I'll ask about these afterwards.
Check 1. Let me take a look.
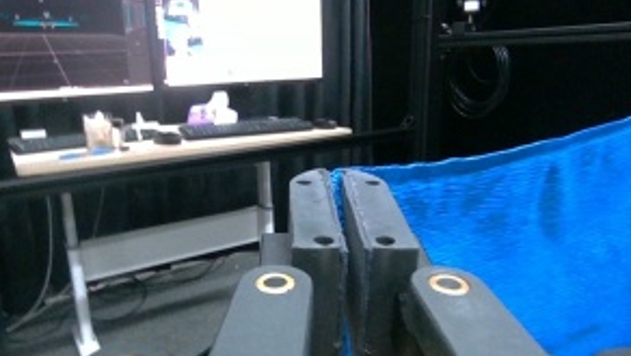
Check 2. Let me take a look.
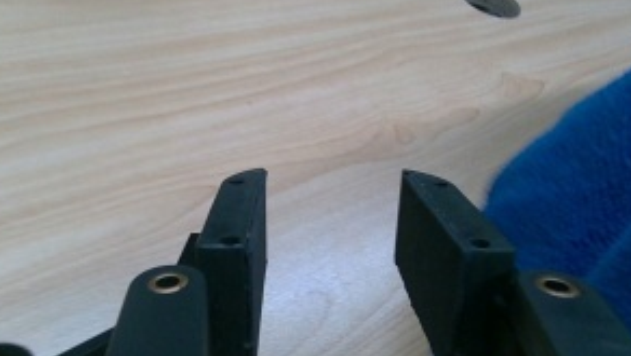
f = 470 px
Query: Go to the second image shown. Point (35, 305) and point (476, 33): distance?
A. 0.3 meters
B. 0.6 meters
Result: A
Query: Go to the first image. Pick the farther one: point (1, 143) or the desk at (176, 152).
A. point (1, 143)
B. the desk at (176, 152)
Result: A
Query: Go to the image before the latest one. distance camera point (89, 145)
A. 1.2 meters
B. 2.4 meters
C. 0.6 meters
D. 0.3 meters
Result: A
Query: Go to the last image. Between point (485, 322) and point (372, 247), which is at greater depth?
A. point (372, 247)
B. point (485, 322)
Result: A
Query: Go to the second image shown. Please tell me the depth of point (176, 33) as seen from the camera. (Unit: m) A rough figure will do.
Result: 0.3 meters
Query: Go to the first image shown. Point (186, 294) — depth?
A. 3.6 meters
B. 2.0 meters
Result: B
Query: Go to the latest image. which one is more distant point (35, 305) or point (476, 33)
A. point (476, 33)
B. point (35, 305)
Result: A
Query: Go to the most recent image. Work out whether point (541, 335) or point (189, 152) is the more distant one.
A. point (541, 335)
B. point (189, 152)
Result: B
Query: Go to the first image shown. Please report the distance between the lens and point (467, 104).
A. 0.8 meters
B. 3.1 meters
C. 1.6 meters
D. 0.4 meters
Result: C
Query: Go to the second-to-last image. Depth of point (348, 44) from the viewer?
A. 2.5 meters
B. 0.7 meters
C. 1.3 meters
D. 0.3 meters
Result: A
